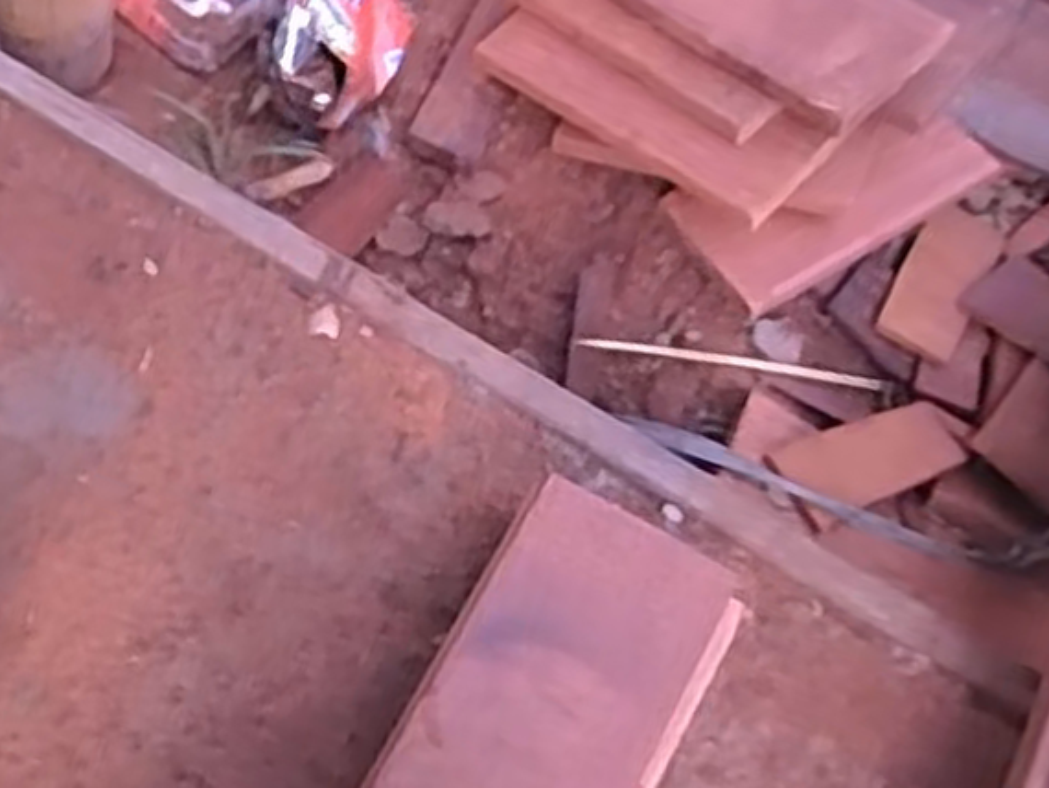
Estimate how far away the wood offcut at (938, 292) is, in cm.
55.0
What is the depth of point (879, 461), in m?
0.49
